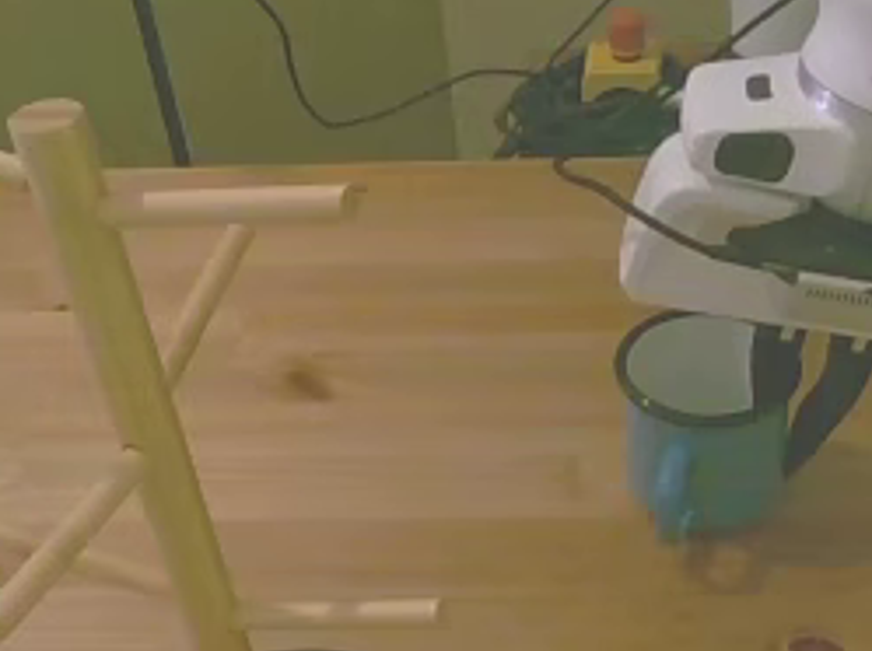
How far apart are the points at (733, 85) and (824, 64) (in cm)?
5.2
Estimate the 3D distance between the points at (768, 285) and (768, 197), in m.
0.053
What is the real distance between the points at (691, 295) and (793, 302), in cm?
4.6
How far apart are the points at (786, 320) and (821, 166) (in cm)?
9.5
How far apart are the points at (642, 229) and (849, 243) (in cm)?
9.1
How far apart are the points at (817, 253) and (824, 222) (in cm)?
2.4
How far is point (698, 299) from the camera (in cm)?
62.0
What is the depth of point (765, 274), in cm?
61.2
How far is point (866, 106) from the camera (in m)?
0.542
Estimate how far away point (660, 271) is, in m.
0.612
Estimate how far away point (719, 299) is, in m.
0.620
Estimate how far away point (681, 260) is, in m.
0.609
